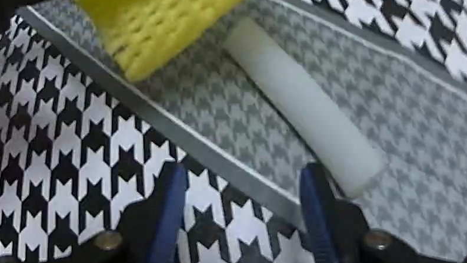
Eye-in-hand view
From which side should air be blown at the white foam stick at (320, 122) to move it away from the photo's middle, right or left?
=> left
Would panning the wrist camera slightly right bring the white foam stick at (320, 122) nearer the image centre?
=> yes
